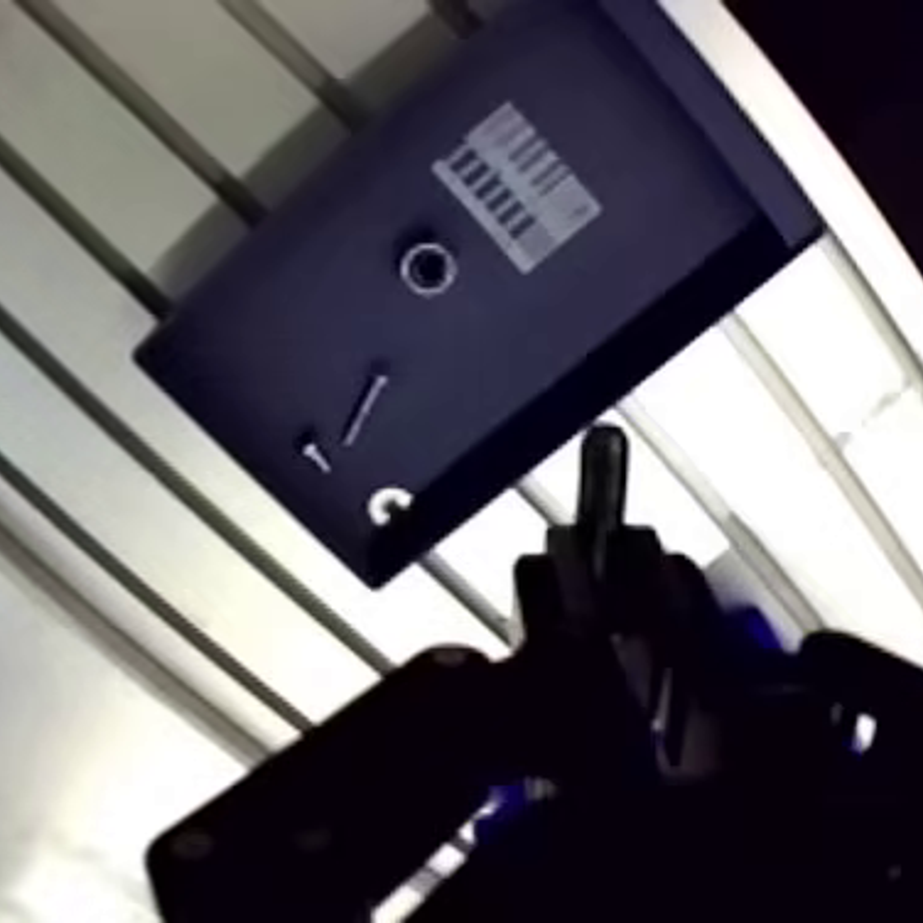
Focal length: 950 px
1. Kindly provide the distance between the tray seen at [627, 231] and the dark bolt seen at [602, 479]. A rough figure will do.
7 inches
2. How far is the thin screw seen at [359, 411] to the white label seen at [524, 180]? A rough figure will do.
4 inches
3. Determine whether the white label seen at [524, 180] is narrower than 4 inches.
yes
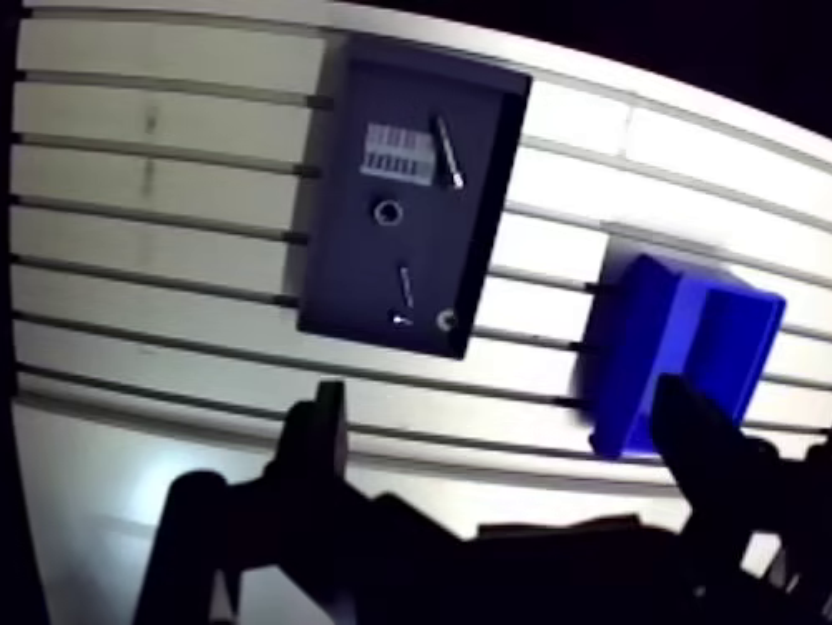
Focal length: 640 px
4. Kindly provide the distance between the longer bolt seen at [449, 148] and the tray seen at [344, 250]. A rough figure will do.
4 inches
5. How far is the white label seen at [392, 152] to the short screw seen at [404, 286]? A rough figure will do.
4 inches
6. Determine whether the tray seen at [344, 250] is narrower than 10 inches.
yes
